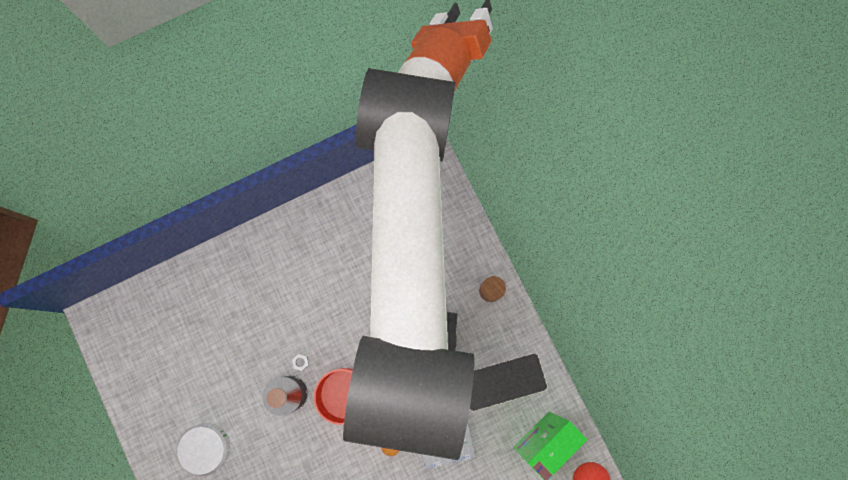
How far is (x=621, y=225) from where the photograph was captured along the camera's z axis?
6.530ft

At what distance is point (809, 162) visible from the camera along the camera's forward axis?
6.628 ft

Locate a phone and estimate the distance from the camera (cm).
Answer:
[507,381], 130.1 cm

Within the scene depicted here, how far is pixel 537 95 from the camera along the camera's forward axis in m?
2.04

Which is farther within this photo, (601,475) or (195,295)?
(195,295)

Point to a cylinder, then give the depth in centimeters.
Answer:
(492, 289), 127.7 centimeters

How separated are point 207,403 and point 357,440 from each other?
27.86 inches

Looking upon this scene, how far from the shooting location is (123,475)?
74.23 inches

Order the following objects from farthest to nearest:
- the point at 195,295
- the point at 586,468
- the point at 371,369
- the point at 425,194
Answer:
the point at 195,295
the point at 586,468
the point at 425,194
the point at 371,369

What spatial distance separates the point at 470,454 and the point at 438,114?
2.116 ft

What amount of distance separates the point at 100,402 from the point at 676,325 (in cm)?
149.9

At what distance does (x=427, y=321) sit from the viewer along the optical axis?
0.71m

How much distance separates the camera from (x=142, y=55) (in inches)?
80.63

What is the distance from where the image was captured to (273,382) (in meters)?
1.20

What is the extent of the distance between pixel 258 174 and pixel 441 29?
386 mm

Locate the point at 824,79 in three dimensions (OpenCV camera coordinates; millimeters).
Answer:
(1100, -441, 2055)

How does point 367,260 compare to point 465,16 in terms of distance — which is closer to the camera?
point 367,260

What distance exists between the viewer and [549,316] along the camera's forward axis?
1953 mm

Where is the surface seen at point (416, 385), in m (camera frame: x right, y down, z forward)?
(-0.007, 0.128, 0.658)
